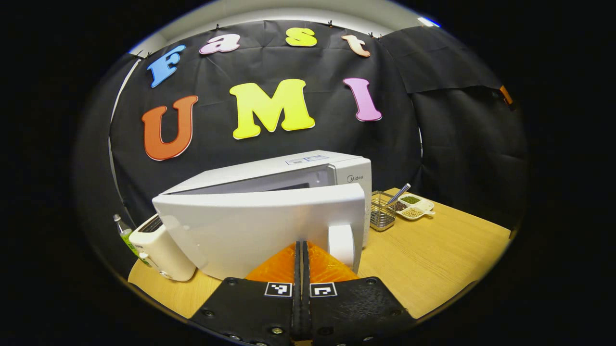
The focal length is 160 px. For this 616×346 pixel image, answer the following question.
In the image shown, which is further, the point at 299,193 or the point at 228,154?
the point at 228,154

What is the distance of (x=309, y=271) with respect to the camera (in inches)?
3.40

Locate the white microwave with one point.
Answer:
(308, 168)

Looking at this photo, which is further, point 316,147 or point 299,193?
point 316,147

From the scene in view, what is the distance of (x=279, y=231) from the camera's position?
0.13 m

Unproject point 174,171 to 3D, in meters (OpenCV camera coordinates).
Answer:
(-0.516, -0.017, 0.439)

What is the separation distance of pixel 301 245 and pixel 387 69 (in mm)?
1041

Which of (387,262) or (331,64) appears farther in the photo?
(331,64)

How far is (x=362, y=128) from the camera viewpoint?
65.5cm

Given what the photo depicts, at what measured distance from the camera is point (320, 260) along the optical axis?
101 mm

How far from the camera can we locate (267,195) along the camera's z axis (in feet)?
0.44

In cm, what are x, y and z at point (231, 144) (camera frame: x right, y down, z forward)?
(-28.4, -13.3, 52.4)

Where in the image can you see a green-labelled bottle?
(125, 234)

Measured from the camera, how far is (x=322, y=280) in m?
0.07

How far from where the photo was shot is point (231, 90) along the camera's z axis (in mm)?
485

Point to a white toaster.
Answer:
[159,247]

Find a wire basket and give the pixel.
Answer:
[382, 216]

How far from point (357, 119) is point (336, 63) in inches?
15.09

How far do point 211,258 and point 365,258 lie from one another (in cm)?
29.7

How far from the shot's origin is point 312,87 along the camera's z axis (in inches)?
23.16

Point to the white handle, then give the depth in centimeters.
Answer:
(340, 244), 11.8 centimeters

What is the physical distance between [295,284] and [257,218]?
2.97 inches
